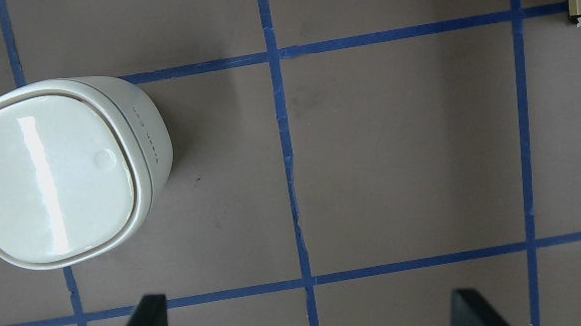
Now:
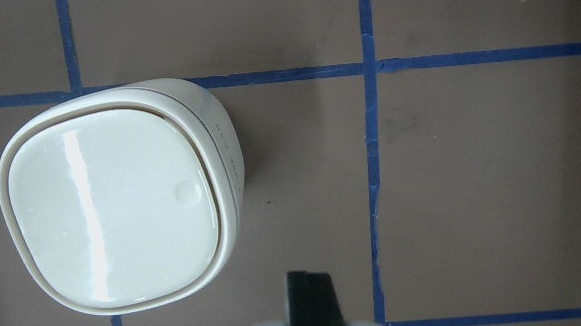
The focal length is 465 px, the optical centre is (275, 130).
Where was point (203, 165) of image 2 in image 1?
[116, 136]
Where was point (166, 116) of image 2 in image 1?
[83, 99]
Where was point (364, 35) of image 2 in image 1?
[265, 28]
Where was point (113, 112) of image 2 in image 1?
[40, 98]
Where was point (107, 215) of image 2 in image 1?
[41, 183]
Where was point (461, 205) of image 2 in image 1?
[365, 167]
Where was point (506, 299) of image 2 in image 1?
[413, 247]
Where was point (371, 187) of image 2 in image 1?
[286, 158]
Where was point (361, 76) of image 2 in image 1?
[267, 63]
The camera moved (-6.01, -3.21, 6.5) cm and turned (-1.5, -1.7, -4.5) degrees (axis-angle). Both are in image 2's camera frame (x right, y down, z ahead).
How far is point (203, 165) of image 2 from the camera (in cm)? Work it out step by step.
In image 1: (116, 136)
Lens distortion: small
Without the rotation = (116, 136) rotated by (1.5, 1.7, 4.5) degrees = (132, 112)
Disparity in x = 132 − 203 = -71 px
Pixels from centre = 132 − 275 = -143 px
Depth = (focal length × move right − pixels from centre × move ahead) / disparity = (465 × (-6.01) − (-143) × 6.5) / (-71) = (-2794.65 − (-929.5)) / (-71) = -1865.15 / (-71) = 26.3 cm
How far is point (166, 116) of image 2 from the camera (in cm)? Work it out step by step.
In image 1: (83, 99)
Lens distortion: small
Without the rotation = (83, 99) rotated by (1.5, 1.7, 4.5) degrees = (102, 73)
Disparity in x = 102 − 166 = -64 px
Pixels from centre = 102 − 275 = -173 px
Depth = (focal length × move right − pixels from centre × move ahead) / disparity = (465 × (-6.01) − (-173) × 6.5) / (-64) = (-2794.65 − (-1124.5)) / (-64) = -1670.15 / (-64) = 26.1 cm
